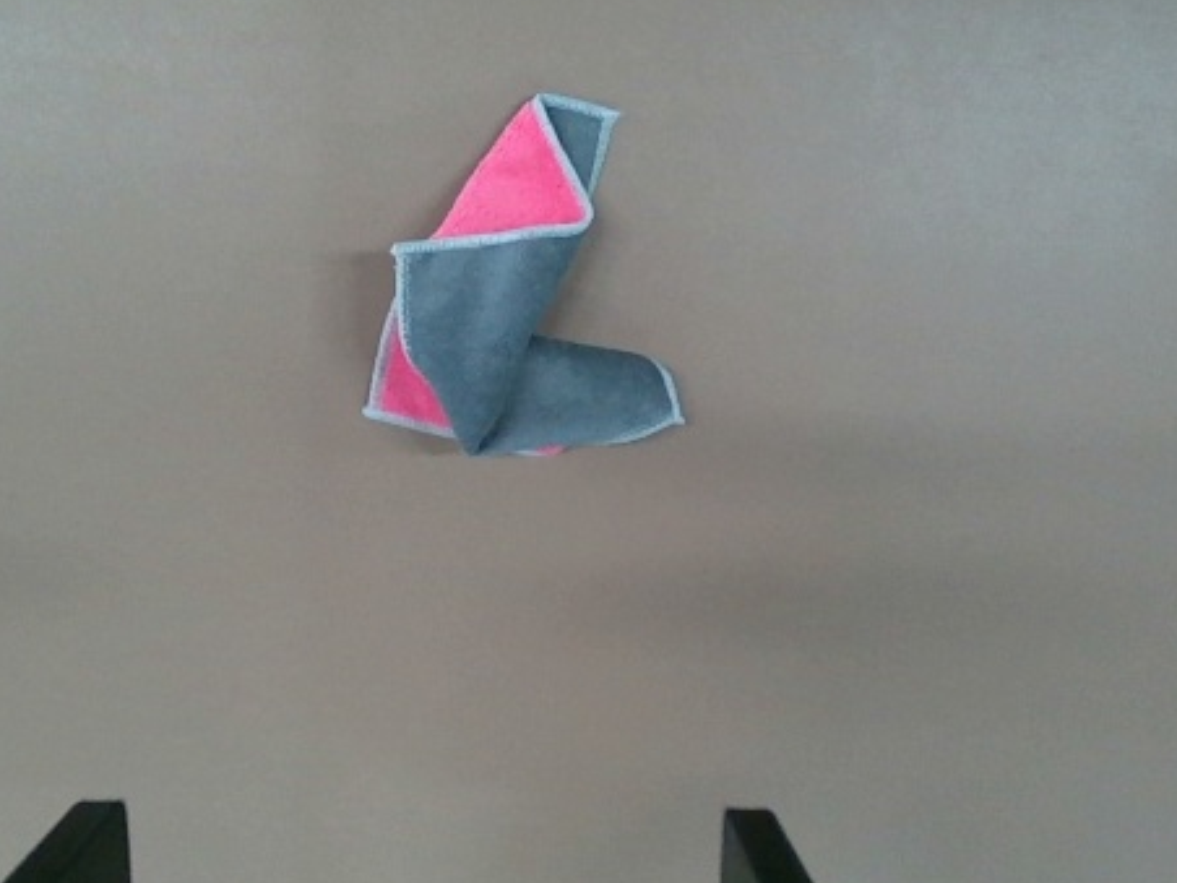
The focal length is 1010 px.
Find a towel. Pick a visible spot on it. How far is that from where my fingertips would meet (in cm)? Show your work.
Where the fingertips would meet: at (435, 829), depth ~ 16.4 cm
Towel: at (470, 373), depth ~ 51.0 cm
Ahead = object depth - fingertip depth = 51.0 - 16.4 = 34.6 cm
Right of the fingertips ~ -0.5 cm
Down from the fingertips ~ -10.5 cm
Total distance = sqrt(ahead**2 + right**2 + down**2) = sqrt(34.6**2 + (-0.5)**2 + (-10.5)**2) = 36.2 cm
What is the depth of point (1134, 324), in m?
0.576
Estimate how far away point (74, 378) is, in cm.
55.0
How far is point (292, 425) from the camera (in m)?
0.564
